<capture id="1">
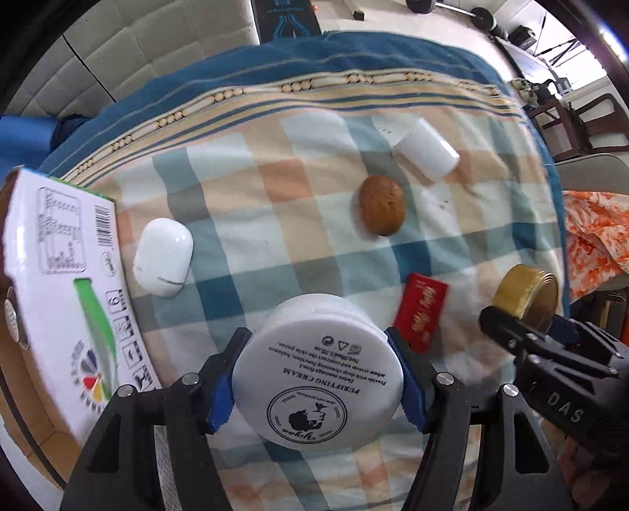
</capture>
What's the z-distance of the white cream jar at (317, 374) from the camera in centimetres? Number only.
7.9
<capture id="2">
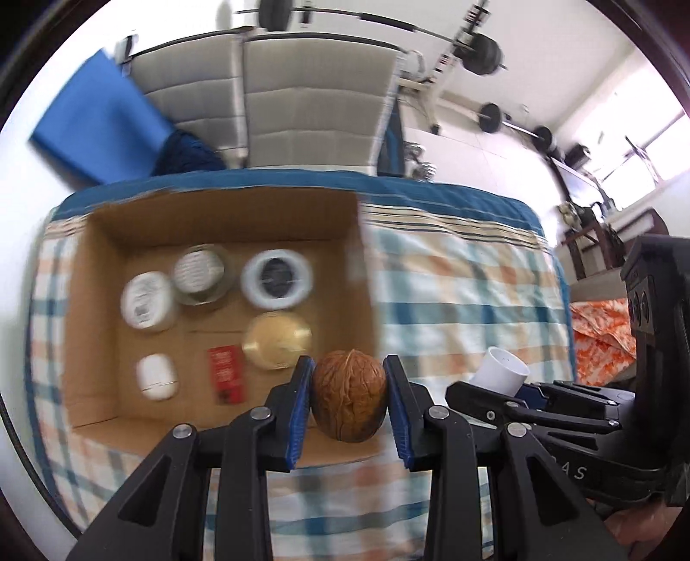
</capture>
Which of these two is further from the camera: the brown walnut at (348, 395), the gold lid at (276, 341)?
gold lid
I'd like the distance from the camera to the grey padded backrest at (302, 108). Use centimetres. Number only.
57.3
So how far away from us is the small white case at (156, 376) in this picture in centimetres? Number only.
24.2
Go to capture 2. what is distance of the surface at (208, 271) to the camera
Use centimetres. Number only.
25.9
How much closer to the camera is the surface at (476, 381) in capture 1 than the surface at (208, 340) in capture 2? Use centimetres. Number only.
11.0
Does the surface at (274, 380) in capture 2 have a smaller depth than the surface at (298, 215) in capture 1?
no
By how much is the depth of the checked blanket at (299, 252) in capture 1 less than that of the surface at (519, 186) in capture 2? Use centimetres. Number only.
145.7
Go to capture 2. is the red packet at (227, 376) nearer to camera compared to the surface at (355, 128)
yes
